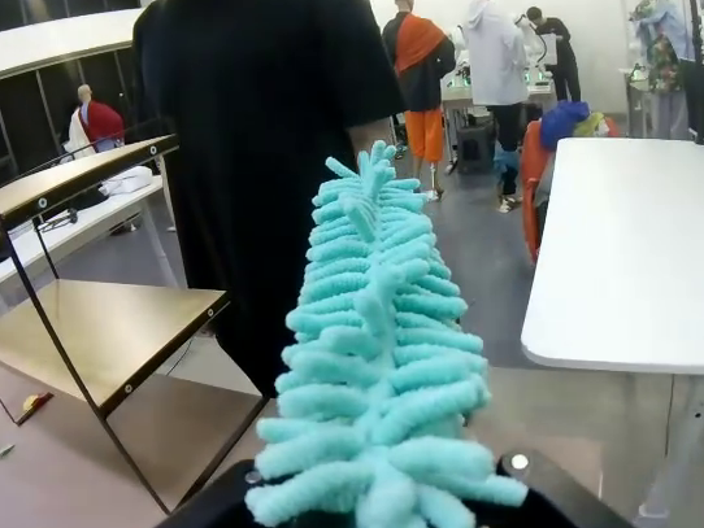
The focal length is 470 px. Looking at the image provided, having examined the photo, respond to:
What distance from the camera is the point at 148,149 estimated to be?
39.8 cm

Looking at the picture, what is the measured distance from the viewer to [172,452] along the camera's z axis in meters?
0.51

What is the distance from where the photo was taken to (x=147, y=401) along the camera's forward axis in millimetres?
615

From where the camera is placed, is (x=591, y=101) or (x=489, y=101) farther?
(x=591, y=101)

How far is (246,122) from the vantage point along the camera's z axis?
0.65 metres

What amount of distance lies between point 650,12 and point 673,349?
282.3cm

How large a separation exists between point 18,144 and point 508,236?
6408mm

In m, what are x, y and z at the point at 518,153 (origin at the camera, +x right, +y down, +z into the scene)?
(1.090, -0.725, 2.879)

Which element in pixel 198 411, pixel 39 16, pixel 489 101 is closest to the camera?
pixel 198 411

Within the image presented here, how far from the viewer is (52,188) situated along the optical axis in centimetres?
30.7

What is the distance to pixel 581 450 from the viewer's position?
401mm

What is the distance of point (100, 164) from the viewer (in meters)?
0.36

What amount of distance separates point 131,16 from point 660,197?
695.7 cm

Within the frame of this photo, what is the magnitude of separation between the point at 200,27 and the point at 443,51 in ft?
8.41

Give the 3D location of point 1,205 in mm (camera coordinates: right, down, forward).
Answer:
(-262, -44, 279)

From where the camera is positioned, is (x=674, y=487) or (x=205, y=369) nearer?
(x=674, y=487)

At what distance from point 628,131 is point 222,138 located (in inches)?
192.77

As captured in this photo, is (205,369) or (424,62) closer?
(205,369)

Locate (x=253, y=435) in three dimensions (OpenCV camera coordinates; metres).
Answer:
(-0.116, 0.201, 0.519)

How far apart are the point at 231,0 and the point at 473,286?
1851 mm

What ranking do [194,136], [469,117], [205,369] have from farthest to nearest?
[469,117]
[205,369]
[194,136]

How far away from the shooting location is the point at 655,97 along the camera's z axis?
243.0 cm

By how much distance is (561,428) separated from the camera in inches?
52.08
